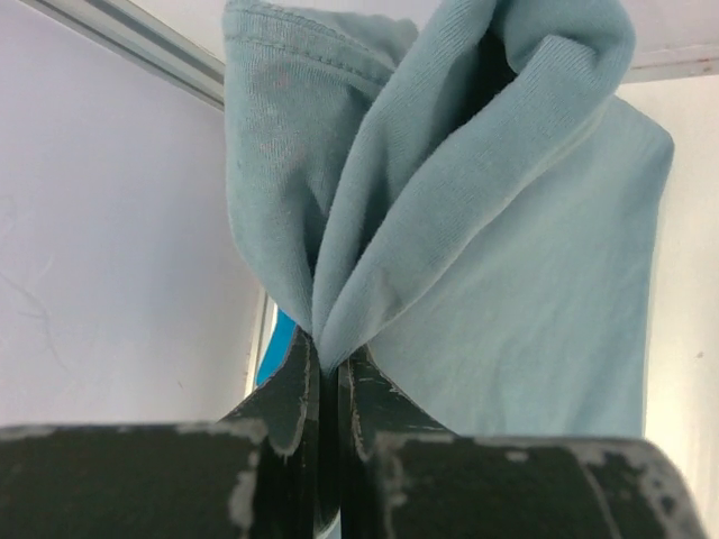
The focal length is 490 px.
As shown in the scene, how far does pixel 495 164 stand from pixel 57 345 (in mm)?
364

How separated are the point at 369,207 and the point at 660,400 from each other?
287 mm

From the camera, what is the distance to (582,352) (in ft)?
0.970

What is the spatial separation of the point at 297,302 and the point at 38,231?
0.994ft

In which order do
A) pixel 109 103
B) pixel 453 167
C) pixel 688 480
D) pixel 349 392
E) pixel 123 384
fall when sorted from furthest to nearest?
pixel 123 384
pixel 109 103
pixel 688 480
pixel 453 167
pixel 349 392

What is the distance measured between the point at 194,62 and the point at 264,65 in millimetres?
345

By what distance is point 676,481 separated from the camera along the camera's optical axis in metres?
0.032

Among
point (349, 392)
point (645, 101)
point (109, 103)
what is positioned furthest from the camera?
point (109, 103)

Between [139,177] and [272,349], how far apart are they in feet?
0.612

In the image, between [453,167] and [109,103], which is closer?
[453,167]

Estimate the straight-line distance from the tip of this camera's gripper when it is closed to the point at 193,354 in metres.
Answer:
0.360

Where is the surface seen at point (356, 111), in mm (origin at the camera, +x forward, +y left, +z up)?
(128, 1, 41)

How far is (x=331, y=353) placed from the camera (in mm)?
109

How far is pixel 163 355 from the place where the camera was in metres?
0.438

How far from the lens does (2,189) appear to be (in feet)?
1.026

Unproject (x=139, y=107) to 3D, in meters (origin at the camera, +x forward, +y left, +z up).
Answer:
(0.396, 0.183, 0.135)

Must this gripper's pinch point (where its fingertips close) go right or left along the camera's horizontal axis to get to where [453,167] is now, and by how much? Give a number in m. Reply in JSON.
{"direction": "right", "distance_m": 0.029}

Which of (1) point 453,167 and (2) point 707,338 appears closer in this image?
(1) point 453,167

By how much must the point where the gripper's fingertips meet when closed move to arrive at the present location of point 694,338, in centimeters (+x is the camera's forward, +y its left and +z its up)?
(15.9, -21.6, -2.4)

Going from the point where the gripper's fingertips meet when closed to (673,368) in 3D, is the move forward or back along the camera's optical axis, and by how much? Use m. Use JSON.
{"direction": "forward", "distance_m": 0.163}

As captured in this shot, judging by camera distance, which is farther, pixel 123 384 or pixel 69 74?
pixel 123 384

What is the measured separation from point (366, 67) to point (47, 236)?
31.5 cm

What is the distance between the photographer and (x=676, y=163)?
1.062 feet

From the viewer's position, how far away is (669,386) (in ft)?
1.024

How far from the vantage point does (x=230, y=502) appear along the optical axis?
30 mm

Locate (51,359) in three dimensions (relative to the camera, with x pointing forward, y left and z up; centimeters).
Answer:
(35.1, 23.0, -6.7)

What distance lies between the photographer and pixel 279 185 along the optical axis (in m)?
0.122
